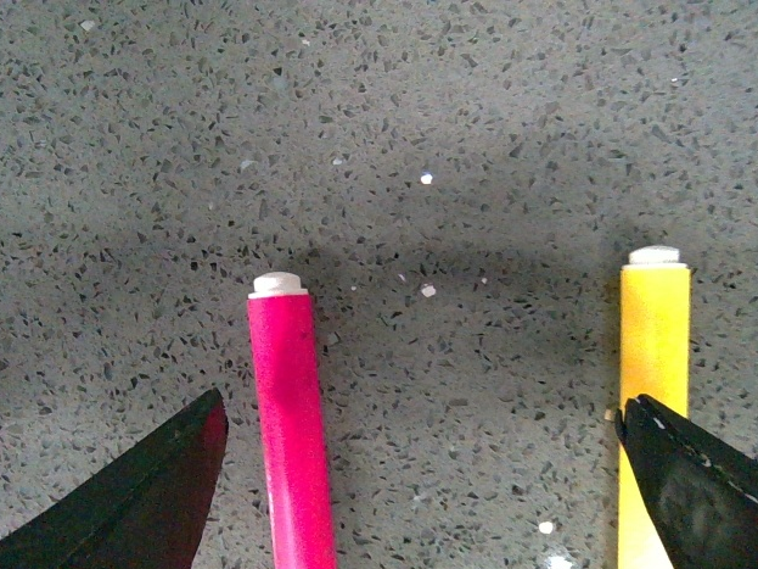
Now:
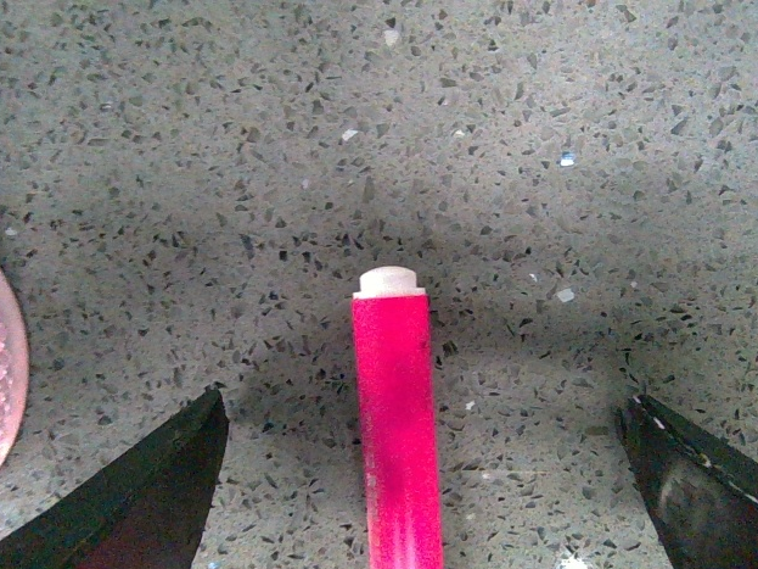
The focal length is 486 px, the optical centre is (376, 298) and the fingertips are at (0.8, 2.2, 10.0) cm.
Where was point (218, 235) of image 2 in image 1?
[139, 251]
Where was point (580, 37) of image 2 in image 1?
[433, 80]
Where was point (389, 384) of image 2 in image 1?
[279, 369]
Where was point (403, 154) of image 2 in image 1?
[291, 178]
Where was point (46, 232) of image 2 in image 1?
out of view
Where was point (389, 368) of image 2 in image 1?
[279, 356]
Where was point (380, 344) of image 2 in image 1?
[270, 336]
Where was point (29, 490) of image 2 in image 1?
out of view
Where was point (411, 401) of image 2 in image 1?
[299, 382]
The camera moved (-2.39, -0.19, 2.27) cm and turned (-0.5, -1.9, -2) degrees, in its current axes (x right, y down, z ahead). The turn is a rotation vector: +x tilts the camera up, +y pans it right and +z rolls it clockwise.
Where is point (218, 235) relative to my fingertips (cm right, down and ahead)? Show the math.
In image 1: (139, 251)
Lens distortion: small
With the camera's turn undone = (139, 251) rotated by (0.5, 1.9, 2) degrees = (160, 240)
Disparity in x = 160 - 218 = -58 px
Pixels from centre = 160 - 376 = -216 px
Depth = (focal length · move right - pixels from centre · move ahead) / disparity = (486 · (-2.39) - (-216) · 2.27) / (-58) = (-1161.54 - (-490.32)) / (-58) = -671.22 / (-58) = 11.6 cm
Right of the camera = (x - centre x) · depth / focal length = (218 - 376) · 11.6 / 486 = -3.8 cm
Down from the camera = (y - centre y) · depth / focal length = (235 - 298) · 11.6 / 486 = -1.5 cm
From the fingertips = (right, down, depth) - fingertips = (-3.8, -1.5, 11.6) - (0.8, 2.2, 10.0) = (-4.6, -3.7, 1.6) cm
Between the fingers? no
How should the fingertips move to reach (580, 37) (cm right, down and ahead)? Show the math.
In image 1: (433, 80)
Lens distortion: small
With the camera's turn undone = (433, 80) rotated by (0.5, 1.9, 2) degrees = (457, 76)
Disparity in x = 457 - 580 = -123 px
Pixels from centre = 457 - 376 = 81 px
Depth = (focal length · move right - pixels from centre · move ahead) / disparity = (486 · (-2.39) - 81 · 2.27) / (-123) = (-1161.54 - 183.87) / (-123) = -1345.41 / (-123) = 10.9 cm
Right of the camera = (x - centre x) · depth / focal length = (580 - 376) · 10.9 / 486 = 4.6 cm
Down from the camera = (y - centre y) · depth / focal length = (37 - 298) · 10.9 / 486 = -5.9 cm
From the fingertips = (right, down, depth) - fingertips = (4.6, -5.9, 10.9) - (0.8, 2.2, 10.0) = (3.8, -8.1, 0.9) cm
Between the fingers? no
